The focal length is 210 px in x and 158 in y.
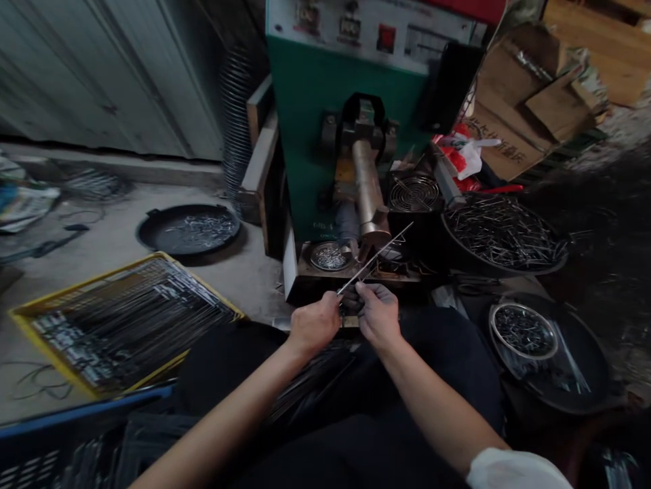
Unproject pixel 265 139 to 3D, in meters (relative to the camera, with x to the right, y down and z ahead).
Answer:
(-0.110, -0.269, 0.449)

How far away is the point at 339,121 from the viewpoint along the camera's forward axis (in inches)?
16.95

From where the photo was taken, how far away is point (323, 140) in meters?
0.46

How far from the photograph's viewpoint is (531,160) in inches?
30.51

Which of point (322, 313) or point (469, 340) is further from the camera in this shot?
point (469, 340)

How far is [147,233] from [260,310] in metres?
0.75

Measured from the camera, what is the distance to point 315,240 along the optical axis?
100.4cm

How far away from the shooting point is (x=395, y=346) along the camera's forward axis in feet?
0.97

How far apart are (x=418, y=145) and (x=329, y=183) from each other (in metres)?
0.27

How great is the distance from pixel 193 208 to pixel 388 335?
4.469 feet

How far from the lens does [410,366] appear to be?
0.28 metres

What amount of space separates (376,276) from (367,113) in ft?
2.44

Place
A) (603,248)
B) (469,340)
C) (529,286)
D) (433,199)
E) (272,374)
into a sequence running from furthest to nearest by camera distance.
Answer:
(603,248), (529,286), (433,199), (469,340), (272,374)

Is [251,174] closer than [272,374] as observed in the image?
No

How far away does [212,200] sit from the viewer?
124.0 centimetres

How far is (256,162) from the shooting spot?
1.355 ft

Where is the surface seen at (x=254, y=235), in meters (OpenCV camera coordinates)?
(-0.358, -0.060, 1.239)

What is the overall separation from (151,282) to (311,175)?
72.9 centimetres

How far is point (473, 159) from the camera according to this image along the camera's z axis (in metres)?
0.56

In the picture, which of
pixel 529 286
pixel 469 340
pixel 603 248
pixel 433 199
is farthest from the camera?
pixel 603 248

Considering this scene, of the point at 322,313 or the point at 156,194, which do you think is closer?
the point at 322,313

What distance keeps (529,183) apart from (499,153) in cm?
68.7

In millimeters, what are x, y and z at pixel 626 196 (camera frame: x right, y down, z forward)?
(1808, -384, 916)
